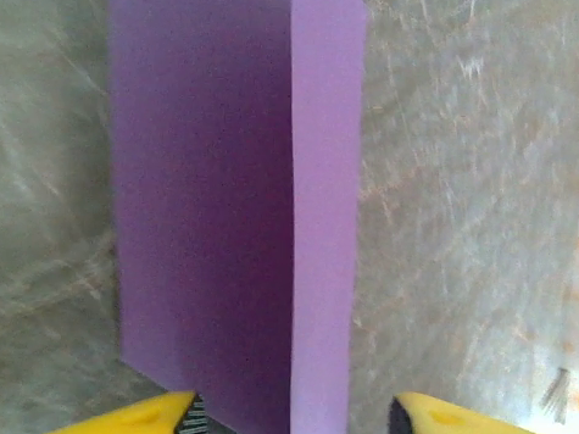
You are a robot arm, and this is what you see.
The range from the camera to the surface at 72,209 is one hundred four millimetres.
The vector from the surface at 512,149 to the surface at 567,260 has a length of two hundred sixty-five millimetres.
The camera's distance to the surface at 567,260 comes out to five hundred twenty-one millimetres.
The camera sees the surface at 126,157 at a depth of one hundred eleven millimetres.
Depth comparison of the surface at 512,149 and the surface at 9,67: the farther is the surface at 512,149.
